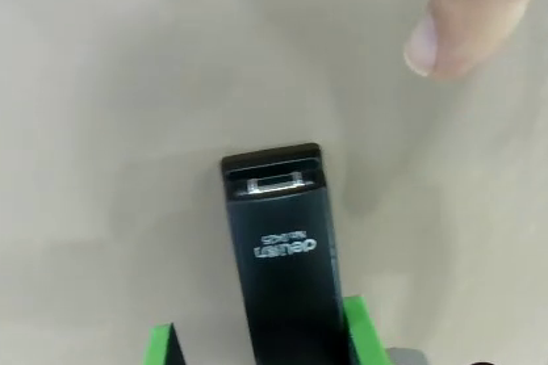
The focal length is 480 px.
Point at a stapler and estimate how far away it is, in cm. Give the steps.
Location: (285, 311)
Opposite edges: (248, 325), (343, 311)
Size in pixels = √((343 − 248)² + (325 − 311)²) = 96 px
Physical size ≈ 2.8 cm
Depth = focal length × physical size / size in pixels = 480 × 2.8 / 96 = 14.0 cm
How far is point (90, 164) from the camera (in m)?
0.140
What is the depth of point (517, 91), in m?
0.147
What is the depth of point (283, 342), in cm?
13.8
